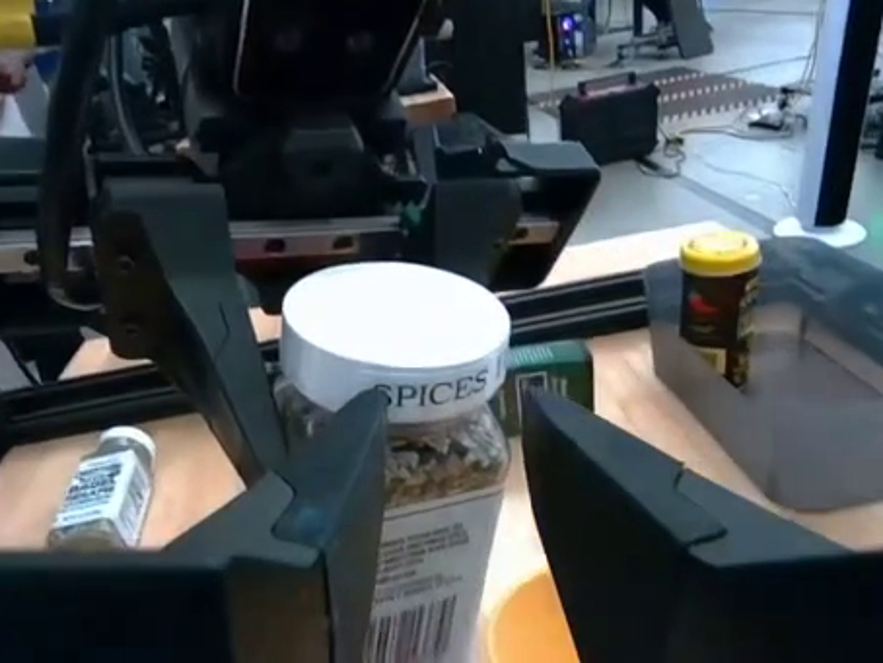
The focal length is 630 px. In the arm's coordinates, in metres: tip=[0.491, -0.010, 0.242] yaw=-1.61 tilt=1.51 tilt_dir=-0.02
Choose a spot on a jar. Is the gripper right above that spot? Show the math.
Jar: at (100, 523)
Going straight down, the gripper lands at: (470, 555)
Offset right in the picture ≈ -0.231 m
Offset up in the picture ≈ 0.216 m
Picture right, in the arm's axes = (cos(yaw), sin(yaw)) = (cos(-1.61), sin(-1.61)) = (-0.039, -0.999)
Picture up, in the arm's axes = (-sin(yaw), cos(yaw)) = (0.999, -0.039)
Move = offset right × picture right + offset up × picture up = -0.231 × (-0.039, -0.999) + 0.216 × (0.999, -0.039) = (0.225, 0.222) m
Target = tip + move = (0.491, -0.010) + (0.225, 0.222) = (0.716, 0.212) m
Distance to move = √(0.225² + 0.222²) = 0.316 m
Lined up (within 0.02 m)? 0.316 ≥ 0.02, so no
